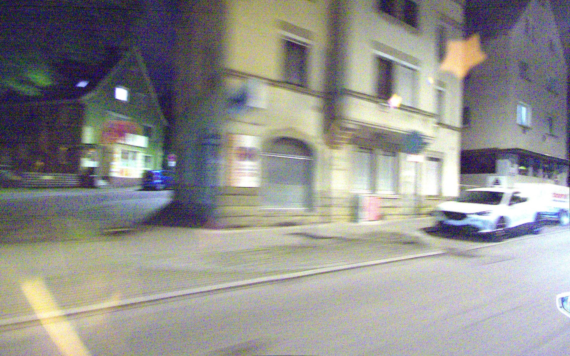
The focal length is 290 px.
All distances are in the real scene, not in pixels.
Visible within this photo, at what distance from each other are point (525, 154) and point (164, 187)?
26.0 m

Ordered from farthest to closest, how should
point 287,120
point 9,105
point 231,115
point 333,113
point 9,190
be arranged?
point 9,105
point 9,190
point 333,113
point 287,120
point 231,115

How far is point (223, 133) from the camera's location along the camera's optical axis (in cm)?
855

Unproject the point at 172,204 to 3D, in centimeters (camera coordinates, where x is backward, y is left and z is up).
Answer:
(-1333, 523, -107)

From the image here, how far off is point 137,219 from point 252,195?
3.76m

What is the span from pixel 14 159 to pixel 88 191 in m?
13.5

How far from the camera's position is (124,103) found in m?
27.5

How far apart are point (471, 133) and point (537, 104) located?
5.21 meters

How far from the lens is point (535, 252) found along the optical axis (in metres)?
6.85

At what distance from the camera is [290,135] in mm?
9636

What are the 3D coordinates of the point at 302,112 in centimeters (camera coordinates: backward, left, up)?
(-997, -53, 221)

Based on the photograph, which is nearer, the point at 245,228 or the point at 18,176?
the point at 245,228

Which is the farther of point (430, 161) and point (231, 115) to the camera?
point (430, 161)

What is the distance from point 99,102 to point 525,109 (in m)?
32.0

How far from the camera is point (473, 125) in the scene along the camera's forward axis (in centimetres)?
1868

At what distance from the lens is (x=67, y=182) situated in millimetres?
22685

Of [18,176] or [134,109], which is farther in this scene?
[134,109]

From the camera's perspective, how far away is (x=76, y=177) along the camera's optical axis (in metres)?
23.3

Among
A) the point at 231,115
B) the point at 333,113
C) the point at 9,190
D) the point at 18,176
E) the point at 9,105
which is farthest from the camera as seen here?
the point at 9,105

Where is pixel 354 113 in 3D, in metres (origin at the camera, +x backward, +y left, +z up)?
(-10.02, -2.32, 2.21)

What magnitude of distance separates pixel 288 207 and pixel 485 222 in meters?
5.81

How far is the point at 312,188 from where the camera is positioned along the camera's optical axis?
1025cm

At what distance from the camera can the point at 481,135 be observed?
720 inches
